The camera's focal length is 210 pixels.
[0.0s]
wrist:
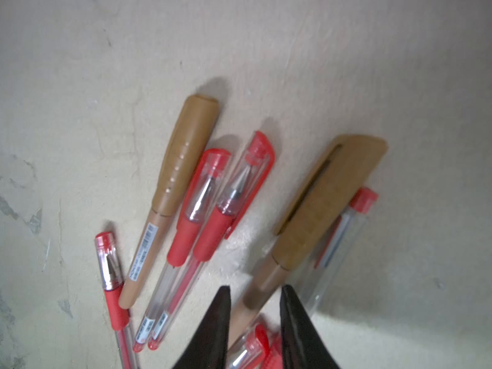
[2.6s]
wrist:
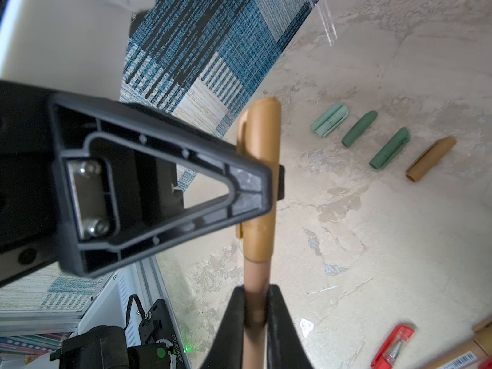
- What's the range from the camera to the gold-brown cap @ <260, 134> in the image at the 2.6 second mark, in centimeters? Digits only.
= 7.1
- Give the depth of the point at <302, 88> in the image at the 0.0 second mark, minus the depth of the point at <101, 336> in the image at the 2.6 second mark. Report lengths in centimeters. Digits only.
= -19.6
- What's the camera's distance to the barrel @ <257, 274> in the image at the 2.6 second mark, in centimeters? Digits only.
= 8.3
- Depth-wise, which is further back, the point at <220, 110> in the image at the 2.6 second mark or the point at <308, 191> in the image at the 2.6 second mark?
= point at <220, 110> in the image at the 2.6 second mark
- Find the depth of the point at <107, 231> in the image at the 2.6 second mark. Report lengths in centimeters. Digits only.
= 8.4
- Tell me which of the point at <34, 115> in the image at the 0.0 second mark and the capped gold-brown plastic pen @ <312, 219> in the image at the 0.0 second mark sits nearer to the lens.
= capped gold-brown plastic pen @ <312, 219> in the image at the 0.0 second mark
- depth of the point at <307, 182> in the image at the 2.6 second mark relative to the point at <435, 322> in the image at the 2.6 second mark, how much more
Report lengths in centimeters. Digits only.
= 13.5
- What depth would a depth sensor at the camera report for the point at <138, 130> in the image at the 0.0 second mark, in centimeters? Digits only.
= 11.2
